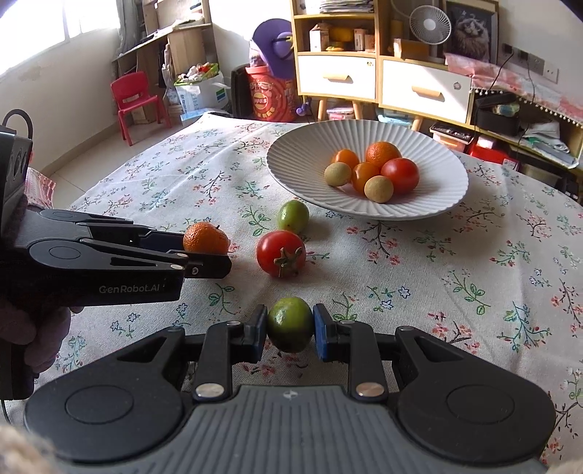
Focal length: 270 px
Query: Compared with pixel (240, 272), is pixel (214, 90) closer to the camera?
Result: nope
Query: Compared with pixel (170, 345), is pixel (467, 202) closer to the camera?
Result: nope
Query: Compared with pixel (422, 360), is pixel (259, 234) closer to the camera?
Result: nope
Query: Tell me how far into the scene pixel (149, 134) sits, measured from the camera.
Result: 158.2 cm
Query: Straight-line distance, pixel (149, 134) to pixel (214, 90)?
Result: 58.9 cm
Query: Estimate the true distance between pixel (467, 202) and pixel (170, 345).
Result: 29.1 cm
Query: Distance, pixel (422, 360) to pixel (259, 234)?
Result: 18.6 cm
